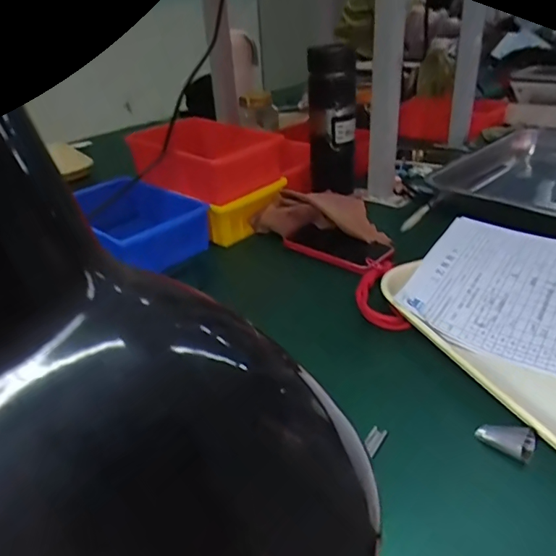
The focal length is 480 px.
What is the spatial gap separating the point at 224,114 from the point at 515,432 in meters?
0.73

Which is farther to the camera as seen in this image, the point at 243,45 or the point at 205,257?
the point at 243,45

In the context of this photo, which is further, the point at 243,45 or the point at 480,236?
the point at 243,45

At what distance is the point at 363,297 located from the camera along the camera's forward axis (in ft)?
1.62

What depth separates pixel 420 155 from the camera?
106.1 cm

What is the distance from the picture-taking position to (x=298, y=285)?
1.824 ft

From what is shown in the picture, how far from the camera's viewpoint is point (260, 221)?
0.65 meters

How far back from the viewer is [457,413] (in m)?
0.43

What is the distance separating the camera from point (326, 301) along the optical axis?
1.734 ft

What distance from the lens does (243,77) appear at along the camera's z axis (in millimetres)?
996

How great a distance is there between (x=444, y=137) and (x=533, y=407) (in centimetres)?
68.5

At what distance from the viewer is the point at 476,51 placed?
2.674 feet

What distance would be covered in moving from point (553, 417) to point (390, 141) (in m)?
0.44

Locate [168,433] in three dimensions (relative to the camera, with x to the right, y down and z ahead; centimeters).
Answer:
(-1.9, 2.7, 8.5)

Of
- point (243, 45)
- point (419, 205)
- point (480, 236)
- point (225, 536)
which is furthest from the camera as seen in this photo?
point (243, 45)

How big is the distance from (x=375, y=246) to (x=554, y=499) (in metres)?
0.32

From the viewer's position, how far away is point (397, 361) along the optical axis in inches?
18.27

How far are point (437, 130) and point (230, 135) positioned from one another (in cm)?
46.0

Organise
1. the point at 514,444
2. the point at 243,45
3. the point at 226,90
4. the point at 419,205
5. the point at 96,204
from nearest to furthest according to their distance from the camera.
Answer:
the point at 514,444 → the point at 96,204 → the point at 419,205 → the point at 226,90 → the point at 243,45

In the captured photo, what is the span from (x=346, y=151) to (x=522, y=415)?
422 mm

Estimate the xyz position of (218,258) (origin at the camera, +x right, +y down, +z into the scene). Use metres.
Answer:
(-0.075, -0.025, 0.614)

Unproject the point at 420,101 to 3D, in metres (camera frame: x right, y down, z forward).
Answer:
(0.305, -0.377, 1.028)

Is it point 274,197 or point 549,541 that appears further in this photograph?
point 274,197
